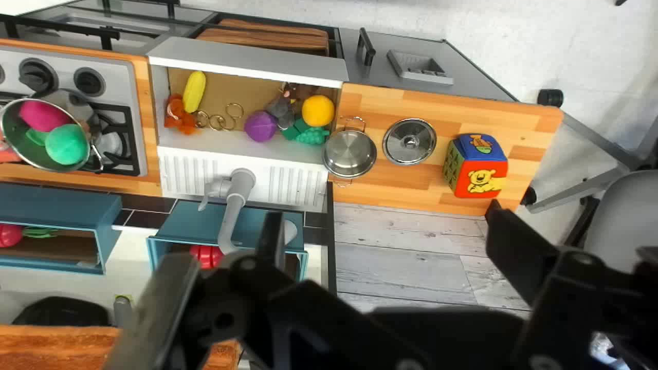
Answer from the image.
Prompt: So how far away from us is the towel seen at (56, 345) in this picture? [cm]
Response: 42.4 cm

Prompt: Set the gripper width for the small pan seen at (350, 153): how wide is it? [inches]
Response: 3.8 in

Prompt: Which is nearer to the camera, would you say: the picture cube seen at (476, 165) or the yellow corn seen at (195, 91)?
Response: the picture cube

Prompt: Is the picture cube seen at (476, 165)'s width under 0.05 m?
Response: no

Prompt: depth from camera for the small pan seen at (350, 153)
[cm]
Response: 68.1 cm

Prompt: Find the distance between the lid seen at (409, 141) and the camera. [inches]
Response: 26.7 in

